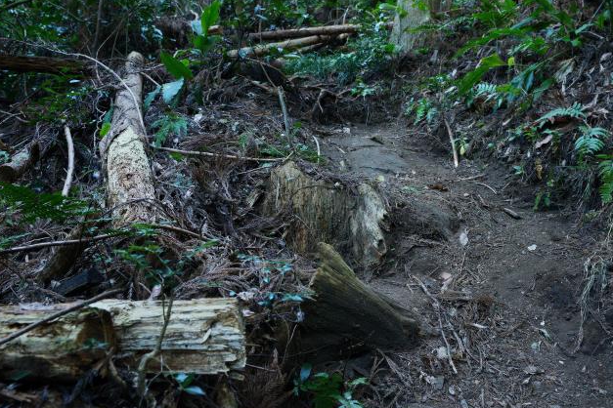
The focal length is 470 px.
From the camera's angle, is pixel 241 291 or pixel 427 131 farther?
pixel 427 131

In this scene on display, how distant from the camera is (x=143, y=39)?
23.9ft

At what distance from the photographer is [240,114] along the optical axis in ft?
17.1

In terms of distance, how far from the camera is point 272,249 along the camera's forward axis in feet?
10.9

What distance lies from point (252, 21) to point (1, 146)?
3768 millimetres

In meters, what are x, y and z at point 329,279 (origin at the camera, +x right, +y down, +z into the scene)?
(0.14, 0.43, 2.72)

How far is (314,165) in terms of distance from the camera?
4.10 m

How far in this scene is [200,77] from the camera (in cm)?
553

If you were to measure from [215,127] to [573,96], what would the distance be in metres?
3.50

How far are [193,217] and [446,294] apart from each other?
192 cm

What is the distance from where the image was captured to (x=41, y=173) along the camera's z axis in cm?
439

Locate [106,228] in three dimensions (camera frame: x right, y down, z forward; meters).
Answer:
(-1.16, 0.14, 2.82)

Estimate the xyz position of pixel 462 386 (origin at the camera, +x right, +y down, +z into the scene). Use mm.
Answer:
(969, 1127, 2897)

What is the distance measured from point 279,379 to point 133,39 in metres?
6.45

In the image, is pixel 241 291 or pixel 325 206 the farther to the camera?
pixel 325 206

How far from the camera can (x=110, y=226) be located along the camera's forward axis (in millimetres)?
2968

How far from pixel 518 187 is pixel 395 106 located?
2.58 metres

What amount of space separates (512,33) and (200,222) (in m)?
3.84

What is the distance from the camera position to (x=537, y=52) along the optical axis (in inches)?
191

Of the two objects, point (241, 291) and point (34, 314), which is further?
point (241, 291)

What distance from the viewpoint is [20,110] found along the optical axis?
5068mm

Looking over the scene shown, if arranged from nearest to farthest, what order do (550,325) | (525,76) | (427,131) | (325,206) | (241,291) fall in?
1. (241,291)
2. (550,325)
3. (325,206)
4. (525,76)
5. (427,131)

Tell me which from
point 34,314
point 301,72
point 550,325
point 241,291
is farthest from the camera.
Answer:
point 301,72
